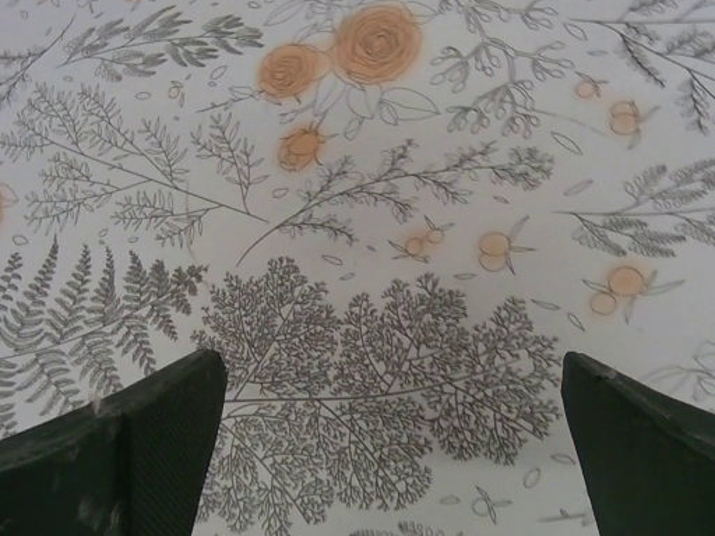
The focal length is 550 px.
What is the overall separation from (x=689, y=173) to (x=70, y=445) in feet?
0.668

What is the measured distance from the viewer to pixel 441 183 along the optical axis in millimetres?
216

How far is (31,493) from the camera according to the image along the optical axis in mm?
67

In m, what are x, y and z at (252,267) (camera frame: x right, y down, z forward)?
(-0.044, 0.000, 0.230)

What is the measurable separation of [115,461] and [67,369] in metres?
0.184

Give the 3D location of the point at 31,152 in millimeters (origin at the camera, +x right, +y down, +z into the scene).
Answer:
(-162, -57, 281)

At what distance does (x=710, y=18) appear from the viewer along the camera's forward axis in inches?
7.94

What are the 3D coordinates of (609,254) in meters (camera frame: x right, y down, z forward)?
(0.090, -0.005, 0.191)

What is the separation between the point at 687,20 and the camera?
0.668 ft

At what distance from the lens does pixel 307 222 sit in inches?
8.97

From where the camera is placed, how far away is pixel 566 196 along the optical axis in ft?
0.658

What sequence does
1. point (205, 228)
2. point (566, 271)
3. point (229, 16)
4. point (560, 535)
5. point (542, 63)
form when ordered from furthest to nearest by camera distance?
point (229, 16) > point (205, 228) > point (542, 63) > point (566, 271) > point (560, 535)

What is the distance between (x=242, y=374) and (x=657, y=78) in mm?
196

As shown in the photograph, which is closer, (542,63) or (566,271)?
(566,271)

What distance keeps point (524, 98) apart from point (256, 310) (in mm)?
136

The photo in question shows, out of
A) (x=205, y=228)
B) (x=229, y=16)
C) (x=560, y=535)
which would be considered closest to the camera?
(x=560, y=535)

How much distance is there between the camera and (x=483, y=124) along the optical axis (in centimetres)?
21.7

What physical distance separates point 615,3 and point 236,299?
0.631ft

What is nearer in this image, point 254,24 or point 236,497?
point 236,497

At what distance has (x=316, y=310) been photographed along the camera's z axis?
0.714 ft

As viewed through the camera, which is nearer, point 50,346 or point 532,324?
point 532,324

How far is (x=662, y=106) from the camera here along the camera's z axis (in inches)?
7.82

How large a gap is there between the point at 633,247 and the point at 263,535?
6.76 inches
